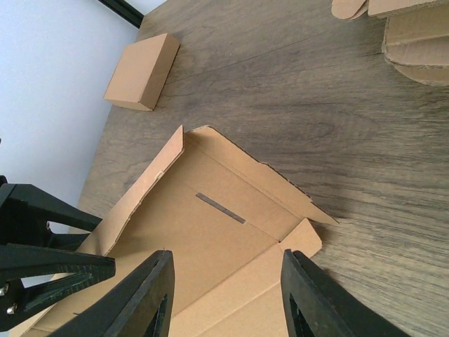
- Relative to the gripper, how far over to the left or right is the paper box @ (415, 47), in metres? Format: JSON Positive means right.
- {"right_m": 0.130}
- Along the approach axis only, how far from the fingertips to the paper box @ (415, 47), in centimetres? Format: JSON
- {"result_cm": 13.5}
